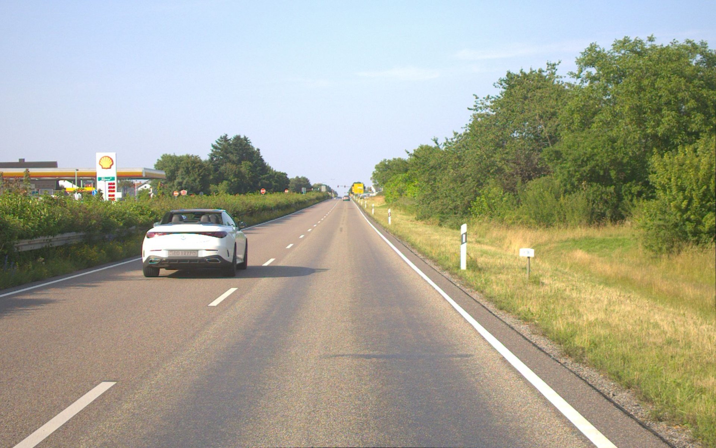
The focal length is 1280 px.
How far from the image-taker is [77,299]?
64.7 feet

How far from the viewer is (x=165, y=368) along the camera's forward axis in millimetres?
11763

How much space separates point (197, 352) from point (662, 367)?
461 cm

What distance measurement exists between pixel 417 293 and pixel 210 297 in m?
3.64

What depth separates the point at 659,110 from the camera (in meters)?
68.2

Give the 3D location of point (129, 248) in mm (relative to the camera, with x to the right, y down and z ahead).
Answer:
(-5890, 762, 33273)

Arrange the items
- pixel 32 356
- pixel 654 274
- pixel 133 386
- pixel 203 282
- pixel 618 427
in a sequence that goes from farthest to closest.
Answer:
pixel 654 274 → pixel 203 282 → pixel 32 356 → pixel 133 386 → pixel 618 427

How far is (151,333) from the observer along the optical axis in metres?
14.8

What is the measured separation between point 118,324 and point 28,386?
5322mm

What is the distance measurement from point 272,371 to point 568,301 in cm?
876

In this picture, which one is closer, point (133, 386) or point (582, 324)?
point (133, 386)

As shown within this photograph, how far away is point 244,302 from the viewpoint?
63.2 feet

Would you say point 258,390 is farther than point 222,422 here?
Yes

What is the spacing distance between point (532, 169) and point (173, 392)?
66.8 metres

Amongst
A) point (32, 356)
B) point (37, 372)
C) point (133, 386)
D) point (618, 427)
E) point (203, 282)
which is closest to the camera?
point (618, 427)

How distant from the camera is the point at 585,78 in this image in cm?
7161

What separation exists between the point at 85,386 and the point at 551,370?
13.8 feet

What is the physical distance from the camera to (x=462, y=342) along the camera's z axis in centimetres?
1413

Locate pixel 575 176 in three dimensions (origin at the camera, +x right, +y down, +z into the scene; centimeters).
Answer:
(1155, -223, 6706)

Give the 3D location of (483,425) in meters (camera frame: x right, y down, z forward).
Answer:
(0.88, 1.41, 8.82)

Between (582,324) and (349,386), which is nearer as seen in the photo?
(349,386)

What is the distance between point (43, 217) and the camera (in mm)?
27588

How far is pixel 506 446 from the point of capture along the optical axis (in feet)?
26.4
